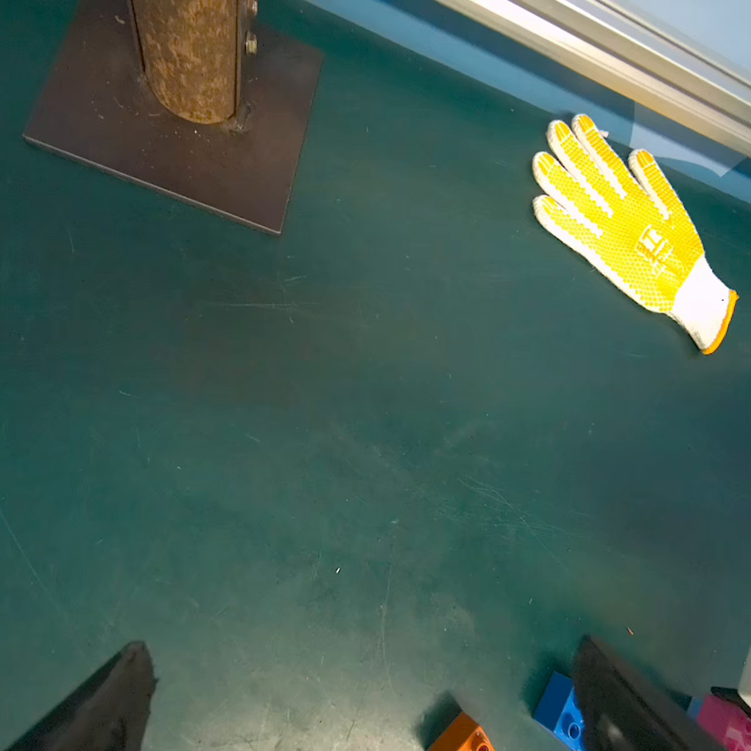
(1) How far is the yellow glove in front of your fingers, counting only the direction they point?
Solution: 321 millimeters ahead.
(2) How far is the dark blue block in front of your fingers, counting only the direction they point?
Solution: 81 millimeters ahead.
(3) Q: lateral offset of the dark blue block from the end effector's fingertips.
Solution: About 118 millimeters right.
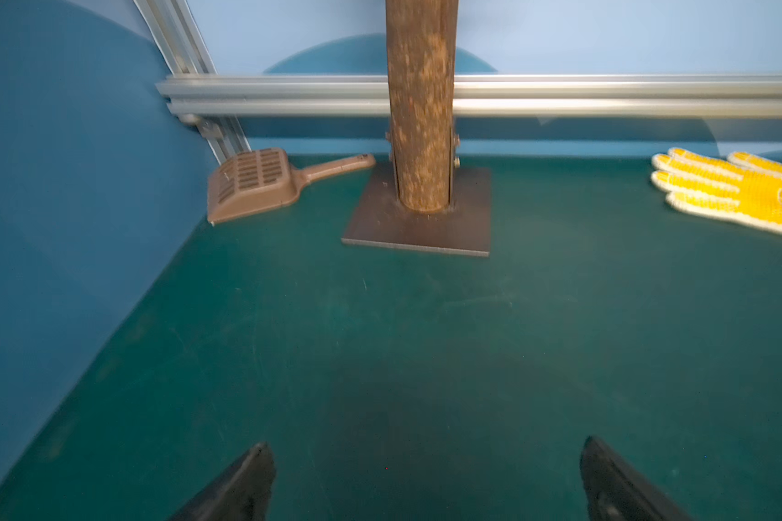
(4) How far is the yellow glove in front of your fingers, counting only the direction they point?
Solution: 246 millimeters ahead.
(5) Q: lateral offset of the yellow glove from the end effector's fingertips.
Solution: About 338 millimeters right.
